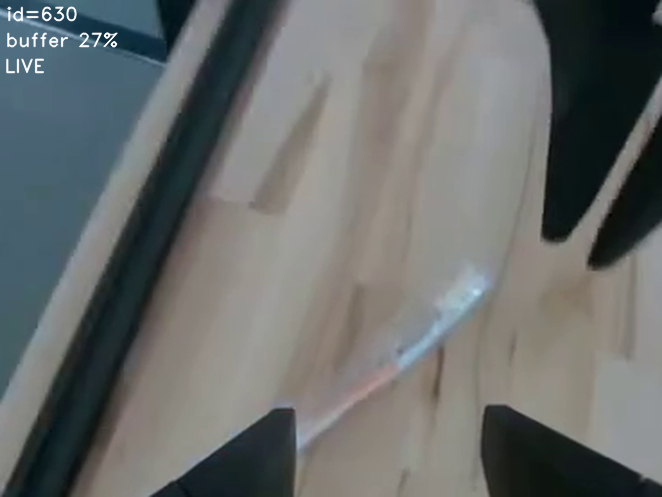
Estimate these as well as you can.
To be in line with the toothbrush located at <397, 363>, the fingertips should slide 1.7 cm to the right.
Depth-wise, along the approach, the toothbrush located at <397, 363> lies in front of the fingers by 17.1 cm.
